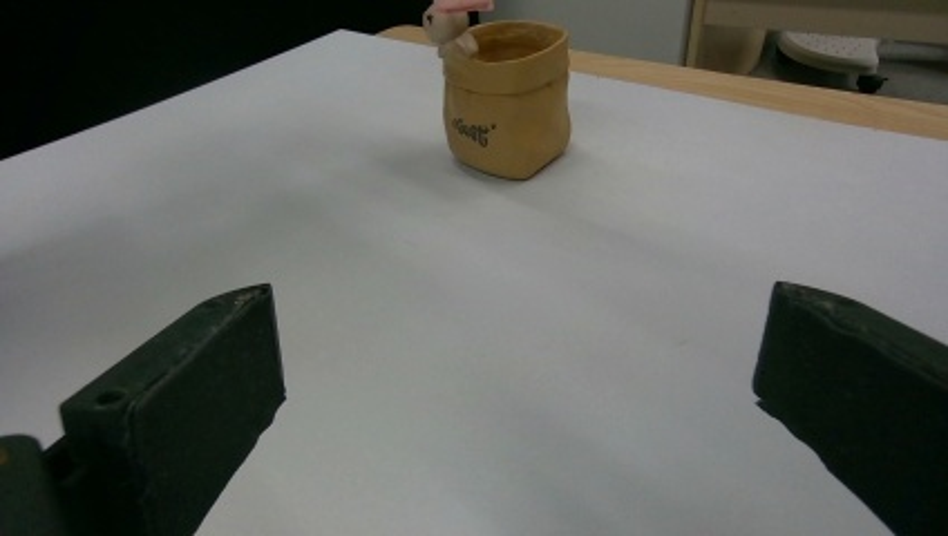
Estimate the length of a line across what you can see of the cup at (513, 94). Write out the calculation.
Real size ≈ 7.5 cm
Opposite edges: (443, 94), (566, 94)
Size in the image = 566 - 443 = 123 px
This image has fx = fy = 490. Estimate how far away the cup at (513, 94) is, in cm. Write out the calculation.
Depth = focal length * real size / size in the image = 490 * 7.5 / 123 = 29.9 cm
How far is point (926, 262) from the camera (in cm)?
21.2
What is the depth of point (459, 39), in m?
0.28
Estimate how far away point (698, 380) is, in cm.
18.6
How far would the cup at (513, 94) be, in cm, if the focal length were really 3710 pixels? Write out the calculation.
Depth = focal length * real size / size in the image = 3710 * 7.5 / 123 = 226.2 cm
